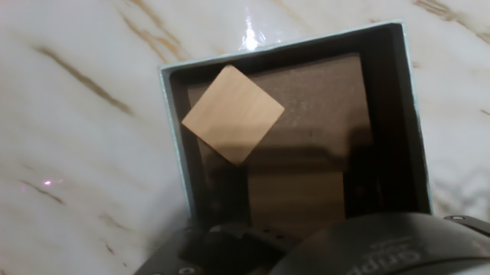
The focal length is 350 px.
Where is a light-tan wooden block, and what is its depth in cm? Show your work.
Location: (233, 114)
Opposite edges: (209, 145), (257, 85)
Size in pixels = √((257 - 209)² + (145 - 85)²) = 77 px
Actual size ≈ 5.0 cm
Depth = focal length · actual size / size in pixels = 350 · 5.0 / 77 = 22.7 cm
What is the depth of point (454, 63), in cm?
27.7
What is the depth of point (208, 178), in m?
0.277
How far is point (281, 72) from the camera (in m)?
0.271
